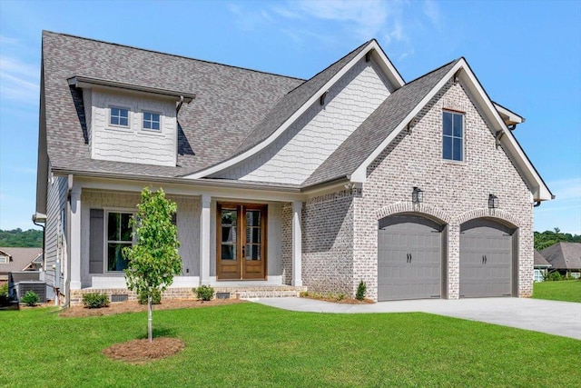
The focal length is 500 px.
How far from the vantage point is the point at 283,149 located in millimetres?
15938

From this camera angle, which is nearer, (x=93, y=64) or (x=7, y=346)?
(x=7, y=346)

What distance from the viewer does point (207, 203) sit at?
14.3 m

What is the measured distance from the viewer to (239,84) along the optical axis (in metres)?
19.7

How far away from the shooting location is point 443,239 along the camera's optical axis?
1512cm

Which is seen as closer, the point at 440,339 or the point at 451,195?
the point at 440,339

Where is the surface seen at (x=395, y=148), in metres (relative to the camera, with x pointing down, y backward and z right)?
(-1.30, -14.41, 3.00)

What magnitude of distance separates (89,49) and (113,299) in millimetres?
9526

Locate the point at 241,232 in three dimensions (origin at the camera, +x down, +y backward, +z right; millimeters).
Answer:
(1206, -15945, -1537)

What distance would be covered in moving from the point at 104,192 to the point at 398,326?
891cm

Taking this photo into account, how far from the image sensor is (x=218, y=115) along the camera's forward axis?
17688 millimetres

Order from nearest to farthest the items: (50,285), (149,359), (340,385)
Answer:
(340,385)
(149,359)
(50,285)

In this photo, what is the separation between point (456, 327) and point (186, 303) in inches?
269

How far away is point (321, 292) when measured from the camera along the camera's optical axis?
14836 mm

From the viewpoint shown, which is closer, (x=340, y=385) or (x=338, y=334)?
(x=340, y=385)

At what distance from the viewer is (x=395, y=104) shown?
1620 centimetres

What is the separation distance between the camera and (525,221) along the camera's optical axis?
16.4m

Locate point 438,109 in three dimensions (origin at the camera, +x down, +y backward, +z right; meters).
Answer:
(-2.52, -15.04, 4.43)

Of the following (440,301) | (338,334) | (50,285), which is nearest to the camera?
(338,334)

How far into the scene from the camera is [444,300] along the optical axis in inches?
578

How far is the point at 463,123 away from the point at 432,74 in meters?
1.84

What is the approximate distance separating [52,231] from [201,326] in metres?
13.0

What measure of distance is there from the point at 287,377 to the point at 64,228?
1119 cm
